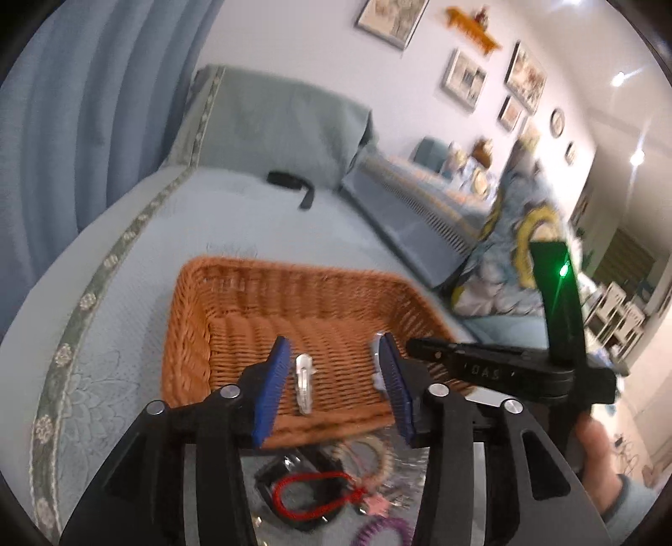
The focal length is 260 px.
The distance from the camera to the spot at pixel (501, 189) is 42.2 centimetres.
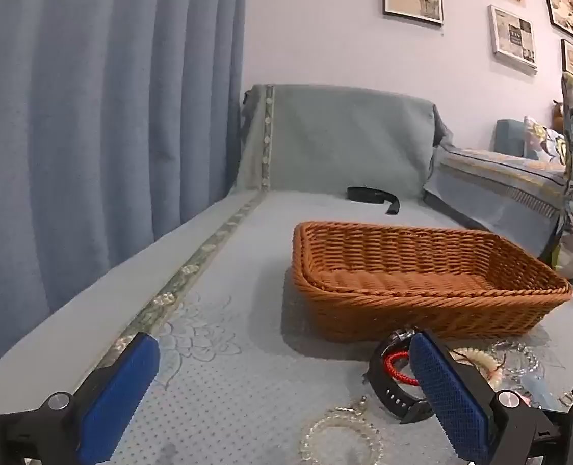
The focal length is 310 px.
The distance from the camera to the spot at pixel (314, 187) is 119.4 centimetres.
